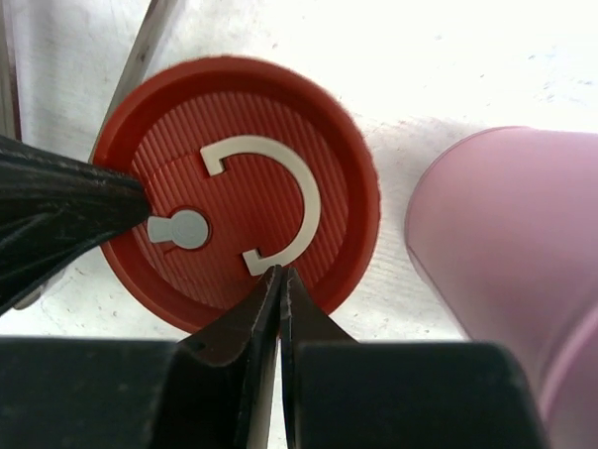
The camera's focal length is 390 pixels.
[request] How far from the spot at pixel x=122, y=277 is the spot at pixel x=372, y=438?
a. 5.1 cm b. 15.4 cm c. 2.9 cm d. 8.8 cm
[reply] b.
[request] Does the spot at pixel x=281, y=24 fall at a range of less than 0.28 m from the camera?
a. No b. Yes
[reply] b.
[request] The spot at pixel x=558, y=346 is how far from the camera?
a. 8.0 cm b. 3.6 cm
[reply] a.
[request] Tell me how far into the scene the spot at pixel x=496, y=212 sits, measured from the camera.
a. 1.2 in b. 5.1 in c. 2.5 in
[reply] b.
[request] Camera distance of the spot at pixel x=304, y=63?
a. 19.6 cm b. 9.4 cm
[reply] a.
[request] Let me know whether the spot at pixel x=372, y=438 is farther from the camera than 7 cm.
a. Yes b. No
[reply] b.
